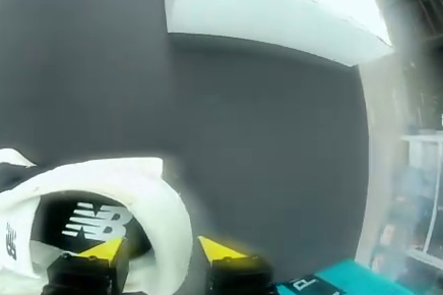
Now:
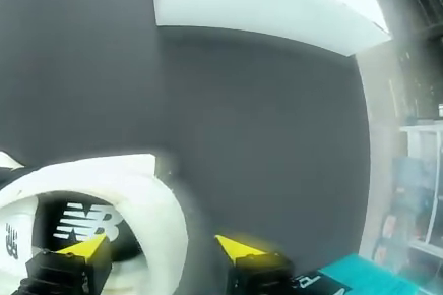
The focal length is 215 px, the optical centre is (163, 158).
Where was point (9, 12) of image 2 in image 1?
[20, 11]
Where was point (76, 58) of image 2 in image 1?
[88, 61]
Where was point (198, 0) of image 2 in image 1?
[209, 10]
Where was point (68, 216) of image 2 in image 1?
[78, 214]
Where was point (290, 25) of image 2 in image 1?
[295, 37]
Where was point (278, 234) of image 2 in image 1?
[276, 237]
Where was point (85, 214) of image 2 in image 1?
[95, 213]
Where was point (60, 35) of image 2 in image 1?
[72, 37]
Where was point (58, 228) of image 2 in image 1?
[67, 226]
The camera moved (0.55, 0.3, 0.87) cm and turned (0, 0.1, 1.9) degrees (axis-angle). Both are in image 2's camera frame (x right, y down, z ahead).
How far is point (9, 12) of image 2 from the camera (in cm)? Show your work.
Same point in image 1: (20, 11)
Lens distortion: too large to triangulate
Estimated depth ≈ 16.6 cm
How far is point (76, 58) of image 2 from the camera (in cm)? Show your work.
Same point in image 1: (88, 61)
Lens distortion: too large to triangulate
Estimated depth ≈ 17.8 cm
